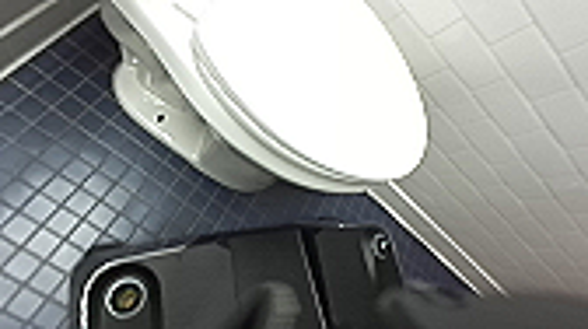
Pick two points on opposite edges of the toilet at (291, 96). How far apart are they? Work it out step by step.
Actual size ≈ 68.9 cm
Endpoints: (117, 96), (418, 96)
Size in pixels = 418 - 117 = 301 px
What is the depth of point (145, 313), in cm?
48.1
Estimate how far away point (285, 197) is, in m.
0.973
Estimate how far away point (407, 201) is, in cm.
112.0
